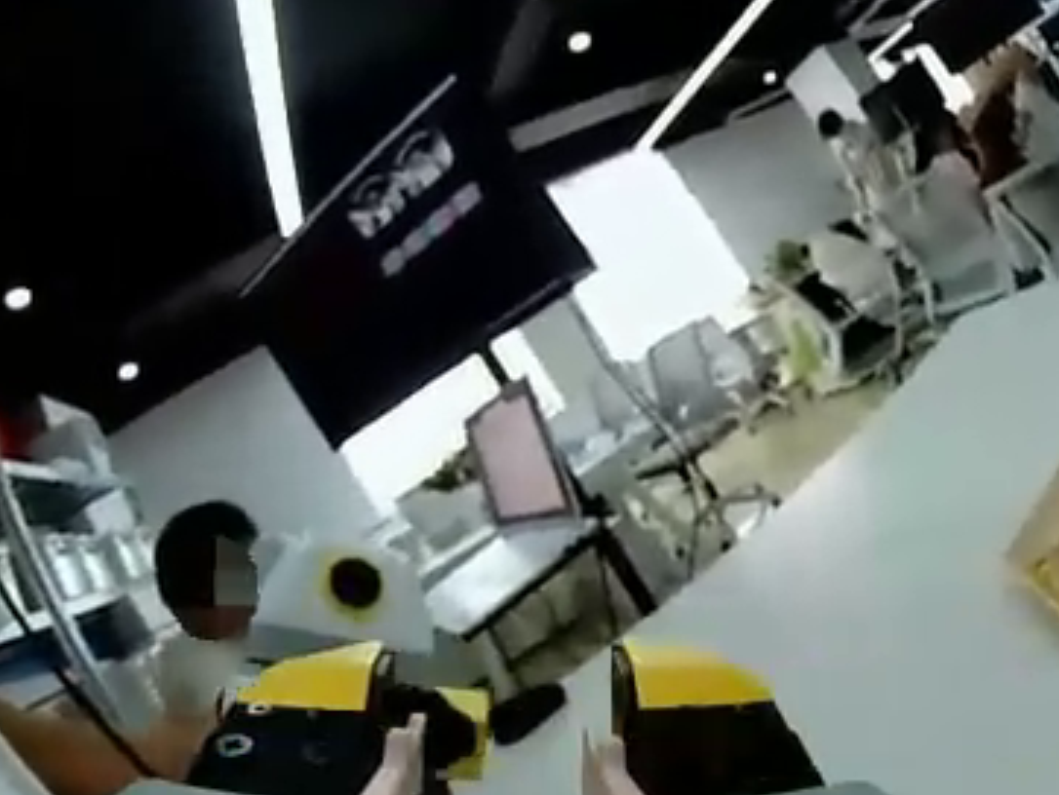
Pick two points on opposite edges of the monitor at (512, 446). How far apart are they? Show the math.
Actual size ≈ 21.9 cm
Endpoints: (496, 398), (538, 522)
Apparent size = sqrt((538 - 496)^2 + (522 - 398)^2) = 131 px
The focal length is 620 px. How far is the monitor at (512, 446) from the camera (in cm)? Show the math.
Distance from the camera = focal length * actual size / apparent size = 620 * 21.9 / 131 = 103.6 cm
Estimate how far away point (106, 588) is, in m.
2.044
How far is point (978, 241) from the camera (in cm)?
167.3
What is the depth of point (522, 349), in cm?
520.8
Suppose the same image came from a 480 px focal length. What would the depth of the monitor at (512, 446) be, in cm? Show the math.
Distance from the camera = focal length * actual size / apparent size = 480 * 21.9 / 131 = 80.2 cm
